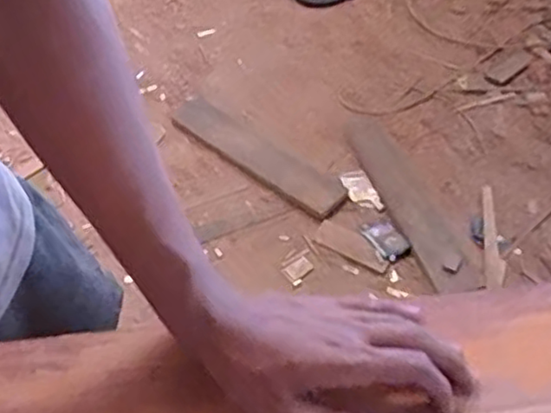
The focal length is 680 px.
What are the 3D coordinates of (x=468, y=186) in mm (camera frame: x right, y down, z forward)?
(480, -50, 1765)

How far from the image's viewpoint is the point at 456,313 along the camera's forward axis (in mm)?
469

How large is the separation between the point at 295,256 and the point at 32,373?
1218 mm

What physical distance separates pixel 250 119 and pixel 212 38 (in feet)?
1.324

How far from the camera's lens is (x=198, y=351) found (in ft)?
1.293

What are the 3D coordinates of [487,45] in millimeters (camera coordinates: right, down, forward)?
(616, -474, 2072)

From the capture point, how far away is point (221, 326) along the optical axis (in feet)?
1.268

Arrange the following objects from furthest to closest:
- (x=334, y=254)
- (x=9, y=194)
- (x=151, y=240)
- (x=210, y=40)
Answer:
(x=210, y=40), (x=334, y=254), (x=9, y=194), (x=151, y=240)

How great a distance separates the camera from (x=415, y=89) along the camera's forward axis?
205.4 cm

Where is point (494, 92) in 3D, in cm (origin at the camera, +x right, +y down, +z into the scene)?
(63.7, -33.6, 207.3)

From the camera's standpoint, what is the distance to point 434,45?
227.6cm

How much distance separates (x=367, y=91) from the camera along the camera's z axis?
6.504 feet

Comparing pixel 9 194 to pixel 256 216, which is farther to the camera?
pixel 256 216

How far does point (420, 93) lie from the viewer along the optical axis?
202.3cm

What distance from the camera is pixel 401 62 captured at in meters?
2.129

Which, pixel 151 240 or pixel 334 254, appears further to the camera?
pixel 334 254

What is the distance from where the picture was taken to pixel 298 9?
2330mm

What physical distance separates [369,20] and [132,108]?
1993 millimetres

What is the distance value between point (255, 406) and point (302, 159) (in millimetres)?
1428

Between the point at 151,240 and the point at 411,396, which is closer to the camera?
the point at 151,240

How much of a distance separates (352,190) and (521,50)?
928 mm

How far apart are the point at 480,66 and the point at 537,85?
17.1 cm

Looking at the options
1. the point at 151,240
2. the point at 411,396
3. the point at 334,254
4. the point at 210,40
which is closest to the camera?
the point at 151,240
